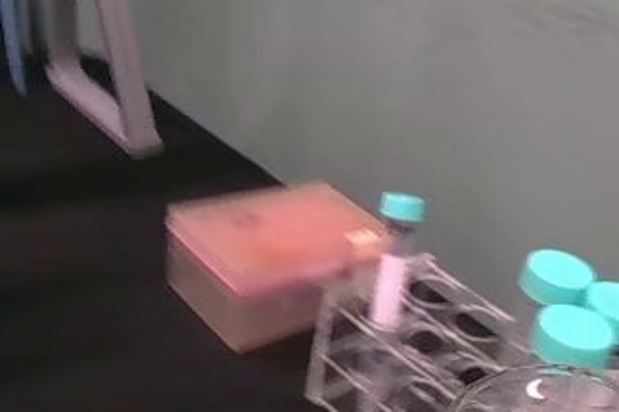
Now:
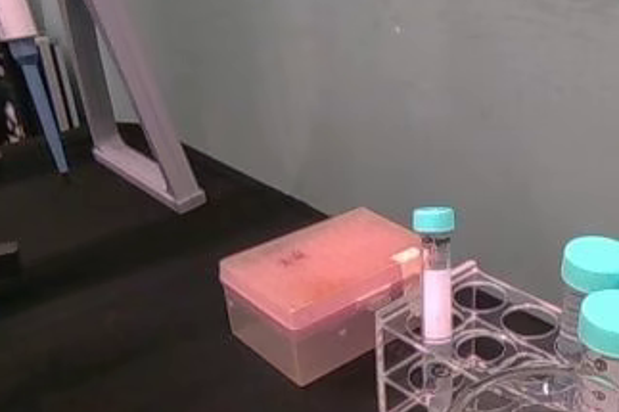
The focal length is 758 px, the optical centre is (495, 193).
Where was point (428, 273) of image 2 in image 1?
[387, 259]
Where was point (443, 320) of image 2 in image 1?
[393, 308]
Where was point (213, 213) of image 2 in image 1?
[163, 161]
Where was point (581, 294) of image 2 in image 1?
[538, 304]
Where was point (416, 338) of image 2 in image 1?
[365, 322]
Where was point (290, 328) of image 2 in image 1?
[234, 290]
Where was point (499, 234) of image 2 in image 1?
[447, 235]
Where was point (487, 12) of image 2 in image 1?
[476, 15]
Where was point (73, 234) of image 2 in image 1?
[18, 158]
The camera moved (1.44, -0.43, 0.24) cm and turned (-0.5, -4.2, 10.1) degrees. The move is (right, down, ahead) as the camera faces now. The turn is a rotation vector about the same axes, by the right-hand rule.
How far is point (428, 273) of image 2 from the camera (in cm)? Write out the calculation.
Same point in image 1: (387, 259)
Lens distortion: small
Corrected for the turn = (387, 259) rotated by (0.5, 4.2, -10.1) degrees = (456, 265)
Disparity in x = 456 − 428 = 28 px
Pixels from centre = 456 − 495 = -39 px
Depth = (focal length × move right − pixels from centre × move ahead) / disparity = (758 × 1.44 − (-39) × 0.24) / 28 = (1091.52 − (-9.36)) / 28 = 1100.88 / 28 = 39.3 cm
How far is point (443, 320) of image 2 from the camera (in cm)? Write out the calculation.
Same point in image 1: (393, 308)
Lens distortion: small
Corrected for the turn = (393, 308) rotated by (0.5, 4.2, -10.1) degrees = (470, 312)
Disparity in x = 470 − 443 = 27 px
Pixels from centre = 470 − 495 = -25 px
Depth = (focal length × move right − pixels from centre × move ahead) / disparity = (758 × 1.44 − (-25) × 0.24) / 27 = (1091.52 − (-6)) / 27 = 1097.52 / 27 = 40.6 cm
